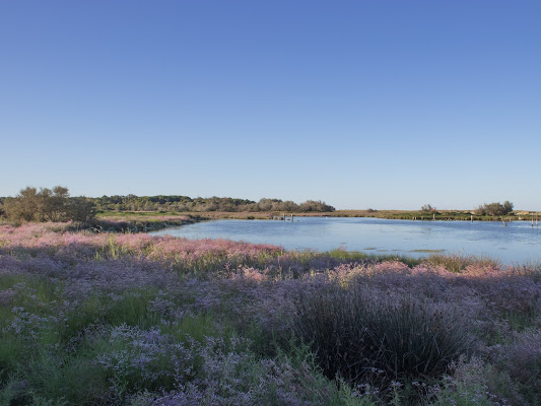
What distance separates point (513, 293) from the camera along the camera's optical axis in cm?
746

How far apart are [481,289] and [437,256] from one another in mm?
6694

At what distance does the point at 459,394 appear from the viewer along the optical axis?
264cm

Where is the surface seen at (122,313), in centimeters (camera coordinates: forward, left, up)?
(570, 239, -178)

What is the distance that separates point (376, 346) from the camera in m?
4.16

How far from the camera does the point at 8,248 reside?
38.8 feet

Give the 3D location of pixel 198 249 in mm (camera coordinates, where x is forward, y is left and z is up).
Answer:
(13966, 2854, -1845)

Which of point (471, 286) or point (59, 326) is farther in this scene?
point (471, 286)

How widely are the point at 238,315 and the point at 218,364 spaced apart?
2533mm

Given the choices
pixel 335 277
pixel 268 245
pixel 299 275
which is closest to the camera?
pixel 335 277

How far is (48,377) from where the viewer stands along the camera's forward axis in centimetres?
319

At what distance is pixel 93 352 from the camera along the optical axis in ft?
12.5

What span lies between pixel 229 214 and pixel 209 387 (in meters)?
75.1

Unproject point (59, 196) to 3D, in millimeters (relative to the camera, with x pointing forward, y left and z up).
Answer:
(28755, 17079, 514)

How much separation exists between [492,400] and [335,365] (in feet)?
5.21

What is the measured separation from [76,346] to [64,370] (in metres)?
1.29

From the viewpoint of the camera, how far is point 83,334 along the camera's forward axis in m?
4.92

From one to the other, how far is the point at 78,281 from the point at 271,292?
370 cm

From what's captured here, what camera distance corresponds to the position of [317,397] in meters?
2.80

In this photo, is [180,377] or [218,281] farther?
[218,281]

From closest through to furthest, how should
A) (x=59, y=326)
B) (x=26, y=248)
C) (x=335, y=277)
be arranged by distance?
(x=59, y=326)
(x=335, y=277)
(x=26, y=248)

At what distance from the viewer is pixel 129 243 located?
14991mm

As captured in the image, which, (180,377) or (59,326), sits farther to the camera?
(59,326)
